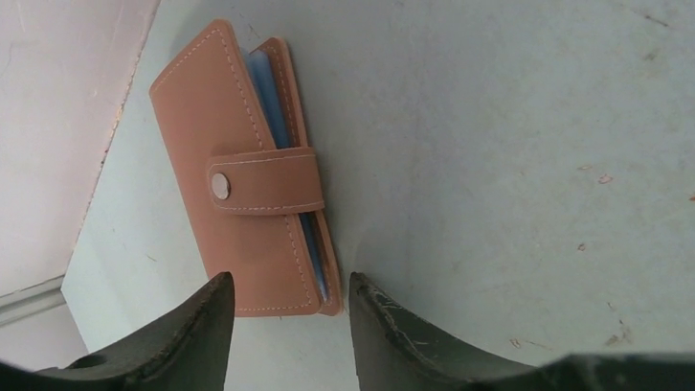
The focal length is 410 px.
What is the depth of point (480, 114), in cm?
10.1
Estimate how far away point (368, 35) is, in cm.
11.6
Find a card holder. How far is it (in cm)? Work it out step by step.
Position in the image: (249, 182)
Opposite edges: (207, 27), (284, 314)
Apparent size = √((284 − 207)² + (314 − 27)²) = 297 px
Actual size ≈ 10.2 cm
Distance = focal length × actual size / apparent size = 410 × 10.2 / 297 = 14.1 cm
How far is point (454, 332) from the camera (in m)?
0.124
